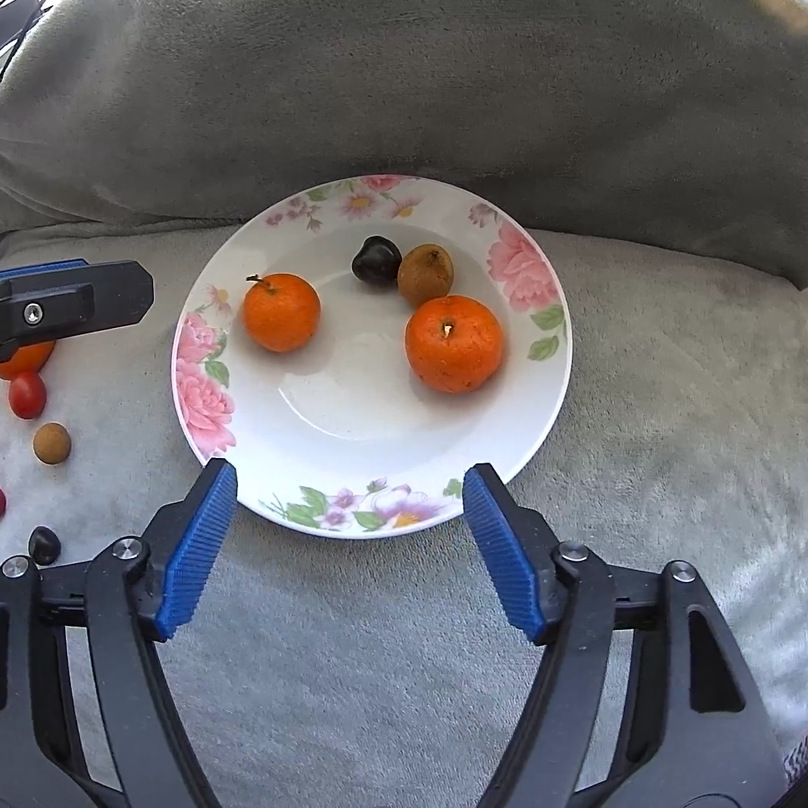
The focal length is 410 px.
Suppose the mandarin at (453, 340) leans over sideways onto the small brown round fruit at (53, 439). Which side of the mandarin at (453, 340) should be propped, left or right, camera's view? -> left
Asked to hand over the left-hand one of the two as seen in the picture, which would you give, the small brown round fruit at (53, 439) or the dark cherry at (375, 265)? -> the small brown round fruit
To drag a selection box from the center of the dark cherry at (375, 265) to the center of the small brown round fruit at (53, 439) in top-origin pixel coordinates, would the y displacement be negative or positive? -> positive
